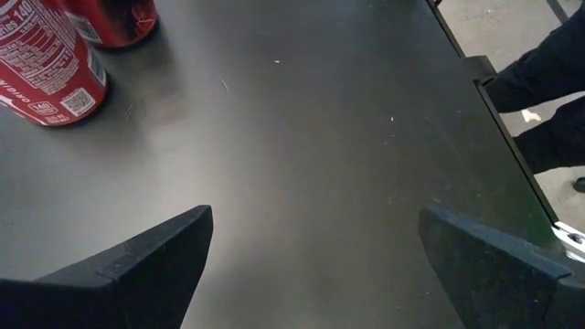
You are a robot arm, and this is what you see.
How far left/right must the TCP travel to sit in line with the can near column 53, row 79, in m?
Around 0.156 metres to the left.
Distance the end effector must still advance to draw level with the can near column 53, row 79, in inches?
Around 3.4 inches to go.
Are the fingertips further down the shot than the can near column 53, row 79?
Yes.
